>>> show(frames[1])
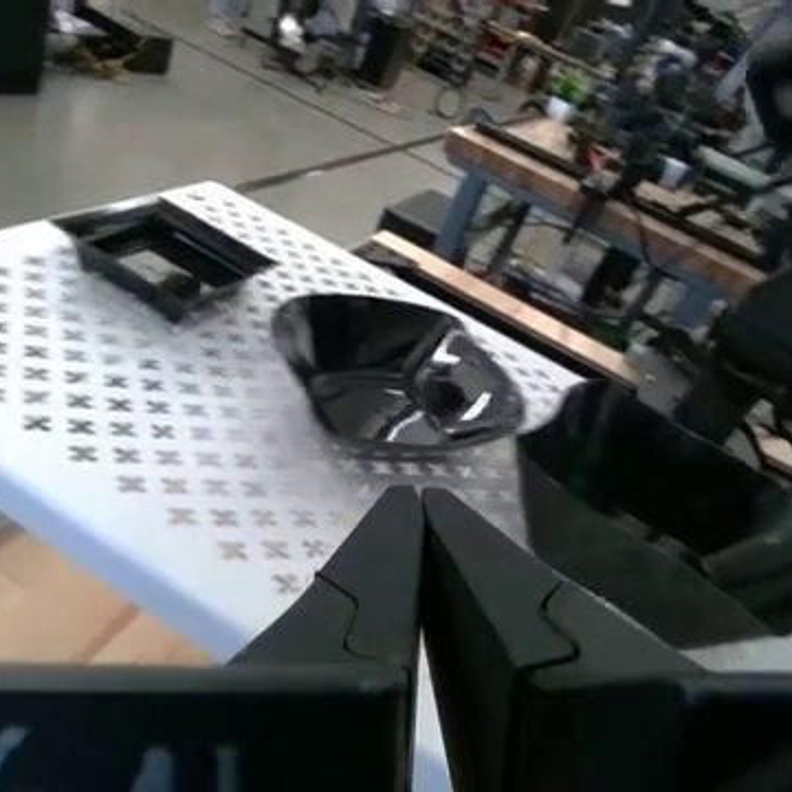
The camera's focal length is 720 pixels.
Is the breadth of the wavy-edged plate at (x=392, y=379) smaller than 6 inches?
Yes.

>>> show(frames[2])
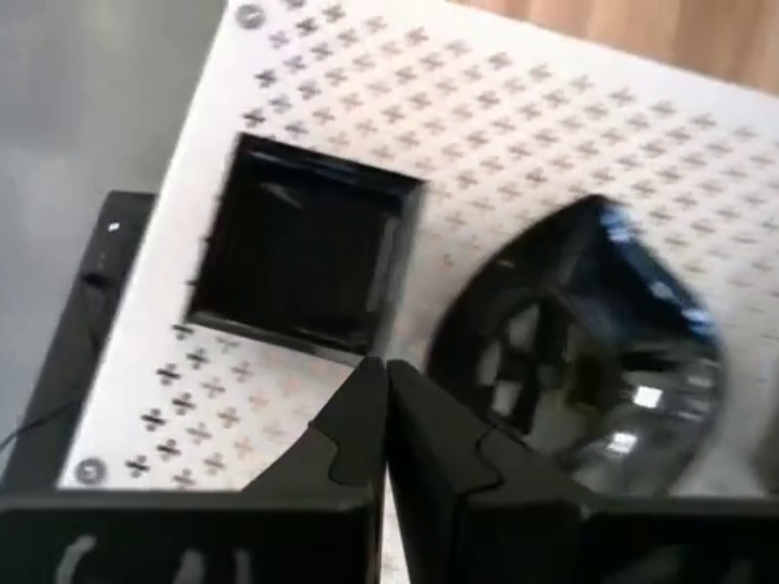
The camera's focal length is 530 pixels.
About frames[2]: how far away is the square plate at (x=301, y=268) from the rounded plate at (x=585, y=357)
That's roughly 3.5 inches.

